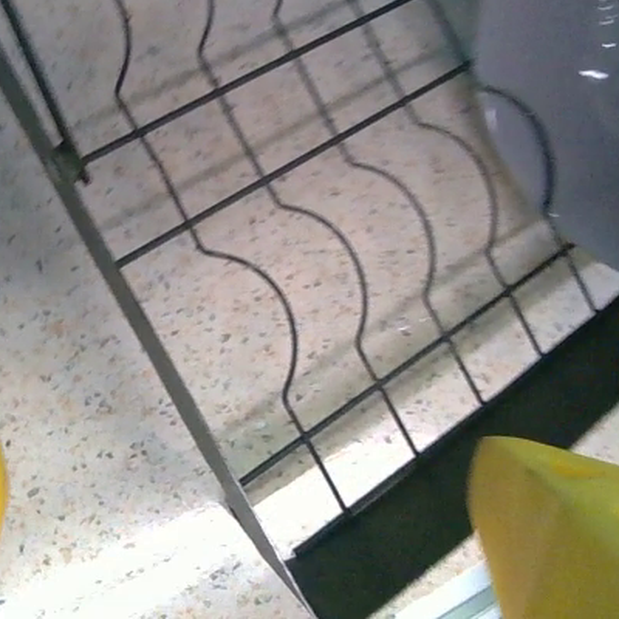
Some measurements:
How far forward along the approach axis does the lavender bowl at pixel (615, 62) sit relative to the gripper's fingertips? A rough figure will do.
0.21 m
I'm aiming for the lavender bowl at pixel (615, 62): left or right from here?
Right
